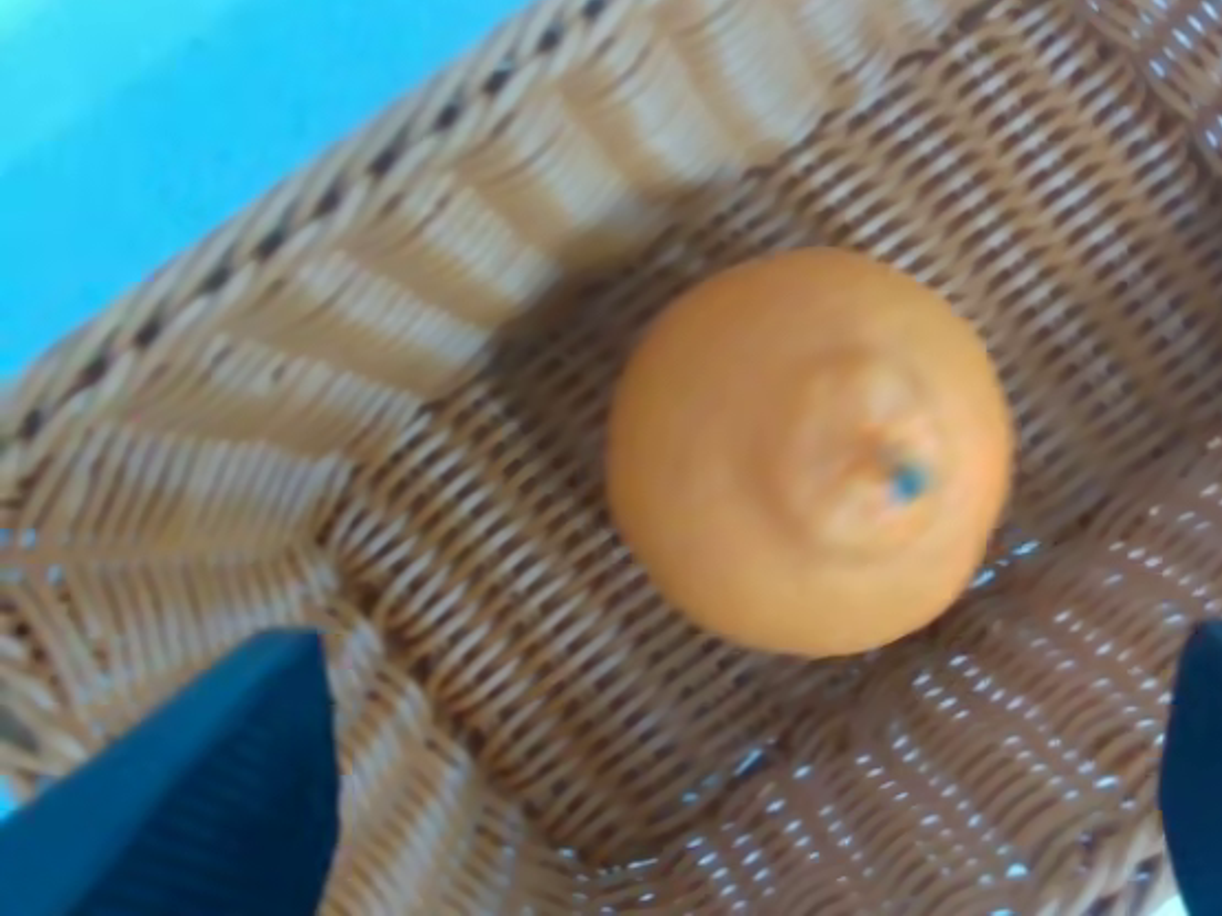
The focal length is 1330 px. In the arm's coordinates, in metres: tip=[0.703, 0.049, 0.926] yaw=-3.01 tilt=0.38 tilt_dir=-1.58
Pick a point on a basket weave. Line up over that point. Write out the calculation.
Basket weave: pixel (1093, 91)
Spot straight below the gripper: (696, 539)
Error right in the picture ≈ 0.097 m
Error up in the picture ≈ 0.095 m
Picture right, in the arm's axes = (cos(yaw), sin(yaw)) = (cos(-3.01), sin(-3.01)) = (-0.991, -0.131)
Picture up, in the arm's axes = (-sin(yaw), cos(yaw)) = (0.131, -0.991)
Move = error right · picture right + error up · picture up = 0.097 · (-0.991, -0.131) + 0.095 · (0.131, -0.991) = (-0.084, -0.107) m
Target = tip + move = (0.703, 0.049) + (-0.084, -0.107) = (0.619, -0.058) m
Length of the move = √((-0.084)² + (-0.107)²) = 0.136 m
Lined up already (within 0.02 m)? 0.136 ≥ 0.02, so no
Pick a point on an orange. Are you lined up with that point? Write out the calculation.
Orange: pixel (809, 437)
Spot straight below the gripper: (696, 539)
Error right in the picture ≈ 0.020 m
Error up in the picture ≈ 0.019 m
Picture right, in the arm's axes = (cos(yaw), sin(yaw)) = (cos(-3.01), sin(-3.01)) = (-0.991, -0.131)
Picture up, in the arm's axes = (-sin(yaw), cos(yaw)) = (0.131, -0.991)
Move = error right · picture right + error up · picture up = 0.020 · (-0.991, -0.131) + 0.019 · (0.131, -0.991) = (-0.017, -0.021) m
Target = tip + move = (0.703, 0.049) + (-0.017, -0.021) = (0.686, 0.028) m
Length of the move = √((-0.017)² + (-0.021)²) = 0.027 m
Lined up (within 0.02 m)? 0.027 ≥ 0.02, so no
